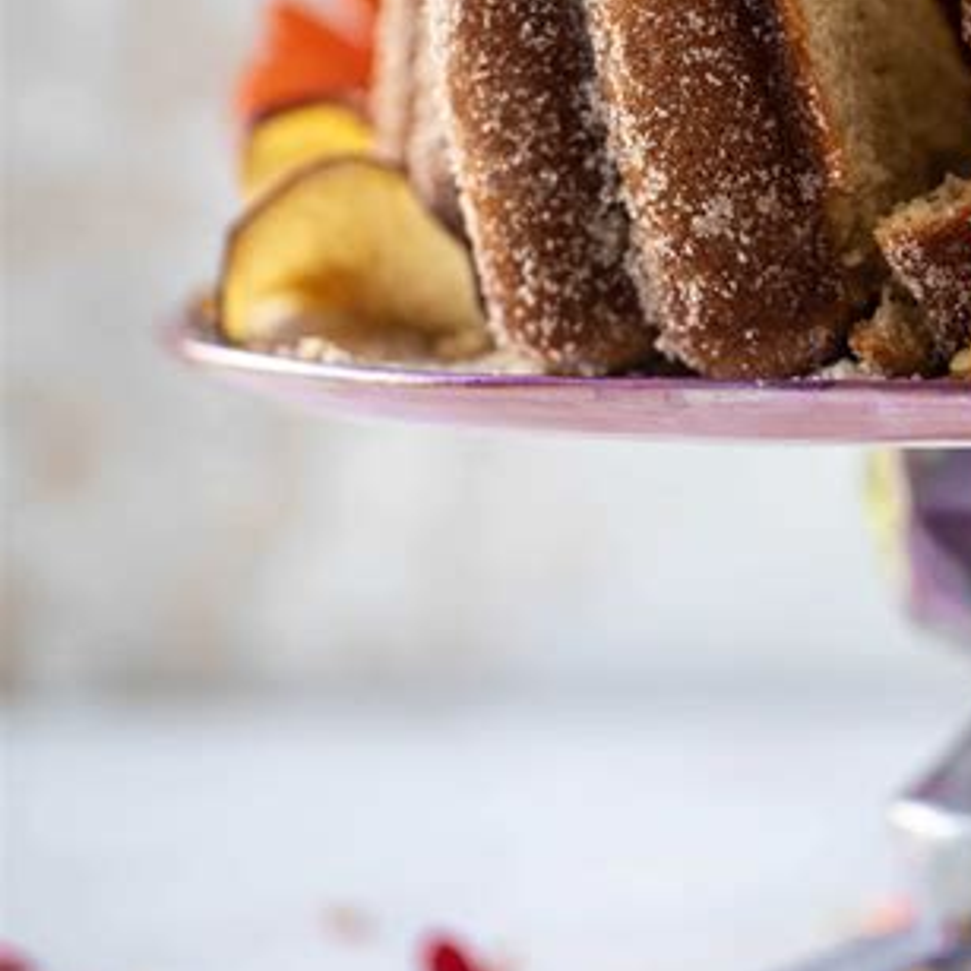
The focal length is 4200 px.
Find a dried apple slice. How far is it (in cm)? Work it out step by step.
Position in the image: (346, 264)
Opposite edges: (226, 251), (472, 276)
Apparent size = sqrt((472 - 226)**2 + (276 - 251)**2) = 247 px
Actual size ~ 3.7 cm
Distance = focal length * actual size / apparent size = 4200 * 3.7 / 247 = 62.9 cm
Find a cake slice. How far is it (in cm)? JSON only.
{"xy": [754, 45], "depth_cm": 57.4}
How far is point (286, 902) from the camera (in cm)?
76.7
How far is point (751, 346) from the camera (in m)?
0.578
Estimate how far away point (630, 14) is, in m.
0.575
